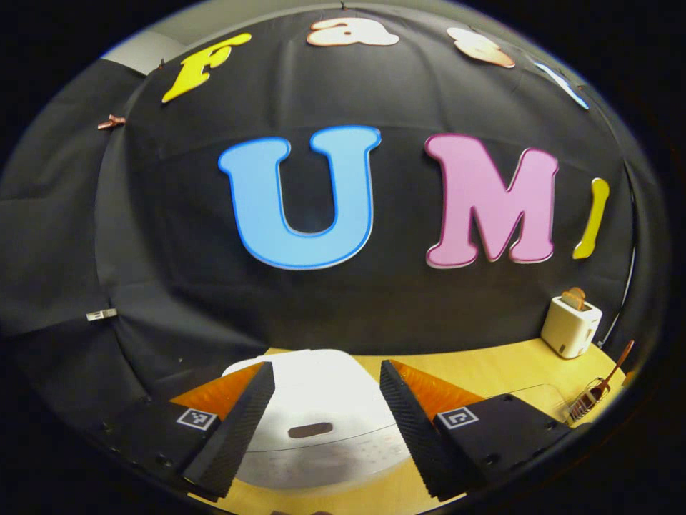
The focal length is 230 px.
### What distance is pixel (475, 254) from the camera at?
Roughly 437 mm from the viewpoint.

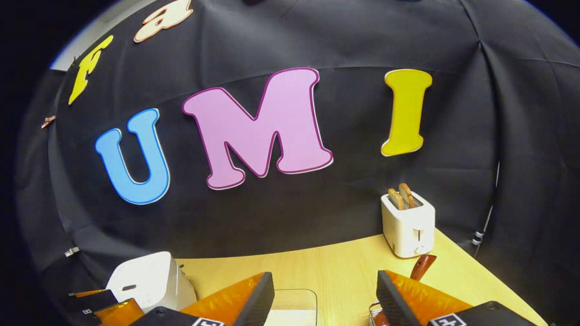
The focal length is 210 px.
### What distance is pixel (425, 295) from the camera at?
Roughly 75 mm from the viewpoint.

